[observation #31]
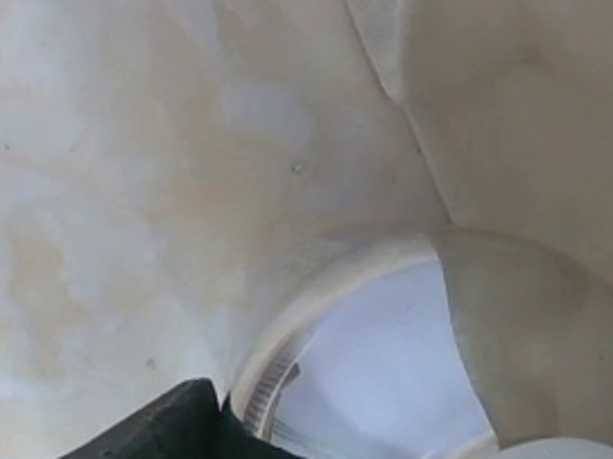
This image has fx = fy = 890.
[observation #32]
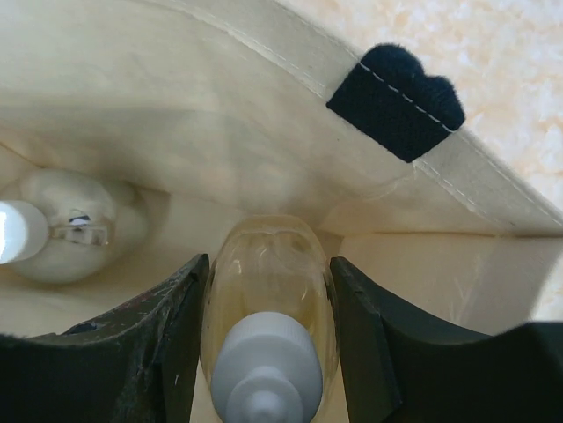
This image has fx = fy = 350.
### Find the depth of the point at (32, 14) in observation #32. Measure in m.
0.133

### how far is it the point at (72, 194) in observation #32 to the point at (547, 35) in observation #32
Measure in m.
0.496

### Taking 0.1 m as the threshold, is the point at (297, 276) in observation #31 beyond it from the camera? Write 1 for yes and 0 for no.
1

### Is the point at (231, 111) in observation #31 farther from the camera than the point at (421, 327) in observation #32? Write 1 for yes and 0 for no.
1

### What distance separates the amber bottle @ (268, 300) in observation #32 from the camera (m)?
0.120

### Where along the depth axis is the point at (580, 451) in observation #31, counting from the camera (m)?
0.084

